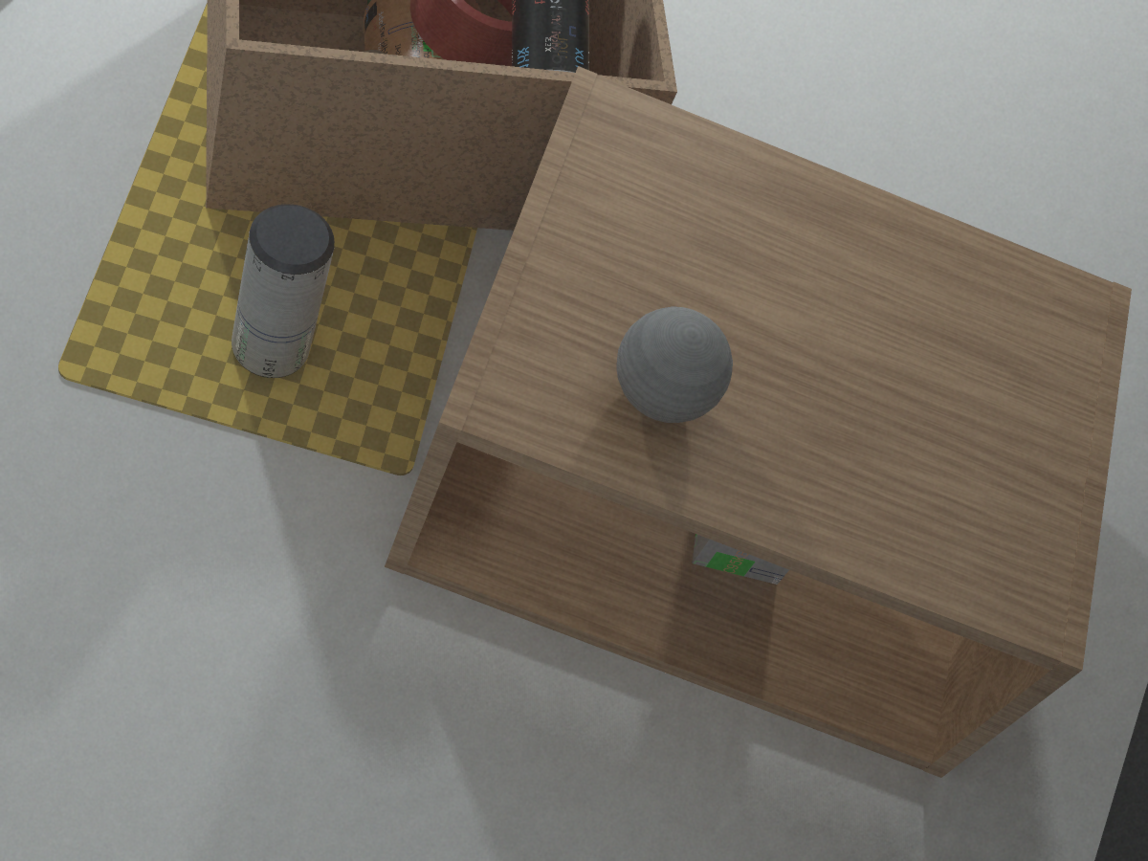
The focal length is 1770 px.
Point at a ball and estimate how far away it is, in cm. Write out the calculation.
Location: (674, 364)
Endpoints: (617, 364), (732, 364)
Apparent size = 732 − 617 = 115 px
True size ≈ 6.5 cm
Depth = focal length × true size ÷ apparent size = 1770 × 6.5 ÷ 115 = 100.0 cm
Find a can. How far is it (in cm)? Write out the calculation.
Location: (281, 289)
Endpoints: (241, 284), (321, 298)
Apparent size = √((321 − 241)² + (298 − 284)²) = 81 px
True size ≈ 5.1 cm
Depth = focal length × true size ÷ apparent size = 1770 × 5.1 ÷ 81 = 111.4 cm
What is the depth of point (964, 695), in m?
1.163
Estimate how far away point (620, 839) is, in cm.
110.9
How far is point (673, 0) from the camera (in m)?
1.484
